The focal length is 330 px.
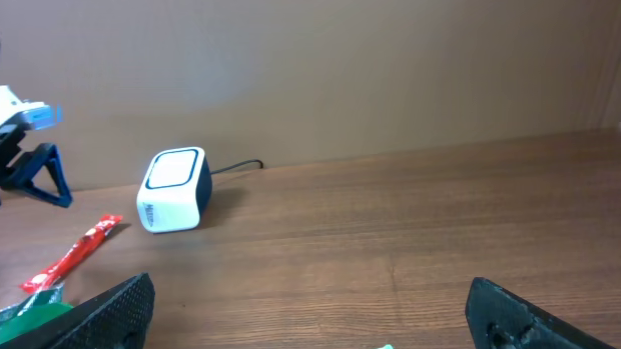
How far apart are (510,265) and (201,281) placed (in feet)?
1.102

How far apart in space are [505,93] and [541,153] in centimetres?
11.8

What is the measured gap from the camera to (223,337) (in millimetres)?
303

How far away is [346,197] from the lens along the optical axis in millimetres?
497

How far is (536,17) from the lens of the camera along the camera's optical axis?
50.2 cm

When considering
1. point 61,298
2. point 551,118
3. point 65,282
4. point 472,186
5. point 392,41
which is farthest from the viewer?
point 551,118

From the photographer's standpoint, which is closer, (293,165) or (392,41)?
(392,41)

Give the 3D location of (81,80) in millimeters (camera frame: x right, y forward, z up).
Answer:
(-406, 570, 167)

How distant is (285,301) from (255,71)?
385 mm

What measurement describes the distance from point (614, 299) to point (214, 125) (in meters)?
0.583

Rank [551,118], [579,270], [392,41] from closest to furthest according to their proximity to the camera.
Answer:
[579,270]
[392,41]
[551,118]

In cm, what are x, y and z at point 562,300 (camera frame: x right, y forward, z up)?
(22.5, 28.7, -11.3)

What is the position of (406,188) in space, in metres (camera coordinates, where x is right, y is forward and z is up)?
(0.146, 0.496, -0.021)

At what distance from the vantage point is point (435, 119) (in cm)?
58.4

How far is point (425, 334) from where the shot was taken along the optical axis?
0.277 metres

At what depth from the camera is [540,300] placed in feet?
0.953

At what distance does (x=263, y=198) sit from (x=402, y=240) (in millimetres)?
236

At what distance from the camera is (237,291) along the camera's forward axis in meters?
0.353

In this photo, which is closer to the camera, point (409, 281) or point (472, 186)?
point (409, 281)

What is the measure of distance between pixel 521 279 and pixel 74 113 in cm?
73.9

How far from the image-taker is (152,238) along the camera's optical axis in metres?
0.472

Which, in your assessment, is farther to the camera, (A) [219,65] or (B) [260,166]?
(B) [260,166]

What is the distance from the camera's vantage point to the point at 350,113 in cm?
58.4
